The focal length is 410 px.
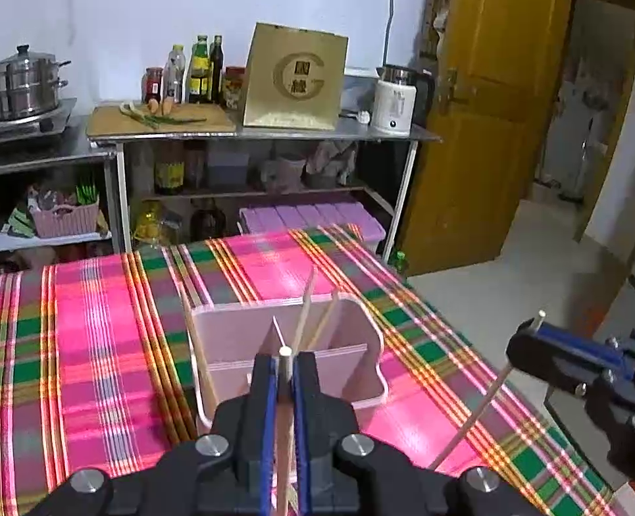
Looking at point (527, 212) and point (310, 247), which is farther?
point (527, 212)

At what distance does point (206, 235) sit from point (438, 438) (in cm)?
140.5

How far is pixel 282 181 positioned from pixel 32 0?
124.2 centimetres

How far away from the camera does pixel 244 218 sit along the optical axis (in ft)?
4.959

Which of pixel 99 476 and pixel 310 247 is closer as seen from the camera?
pixel 99 476

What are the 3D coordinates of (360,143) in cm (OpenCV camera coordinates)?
(19.6, -50.9, 176.2)

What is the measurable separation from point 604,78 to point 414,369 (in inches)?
166.78

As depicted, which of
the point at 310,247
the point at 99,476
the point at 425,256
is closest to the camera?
the point at 99,476

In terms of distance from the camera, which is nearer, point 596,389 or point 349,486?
point 349,486

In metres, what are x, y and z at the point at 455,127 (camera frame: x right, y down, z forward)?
(0.575, -0.532, 1.540)

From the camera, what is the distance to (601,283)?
223.3 centimetres

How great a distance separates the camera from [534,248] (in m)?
2.476

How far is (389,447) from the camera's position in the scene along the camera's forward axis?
79 mm

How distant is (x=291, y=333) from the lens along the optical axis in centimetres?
35.2

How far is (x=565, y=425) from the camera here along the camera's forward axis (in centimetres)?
123.0

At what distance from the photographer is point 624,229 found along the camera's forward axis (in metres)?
2.404

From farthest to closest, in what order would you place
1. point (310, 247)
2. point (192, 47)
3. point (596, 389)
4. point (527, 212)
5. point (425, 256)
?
point (527, 212), point (425, 256), point (192, 47), point (310, 247), point (596, 389)

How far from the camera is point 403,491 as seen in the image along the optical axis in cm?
6.6

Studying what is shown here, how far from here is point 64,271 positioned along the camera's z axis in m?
0.520

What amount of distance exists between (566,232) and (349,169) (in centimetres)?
220.3

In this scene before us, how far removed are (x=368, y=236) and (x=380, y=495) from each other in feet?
4.936

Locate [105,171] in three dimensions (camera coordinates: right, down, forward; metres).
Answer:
(-0.591, -0.246, 1.010)

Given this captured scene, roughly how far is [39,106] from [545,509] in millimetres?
1447
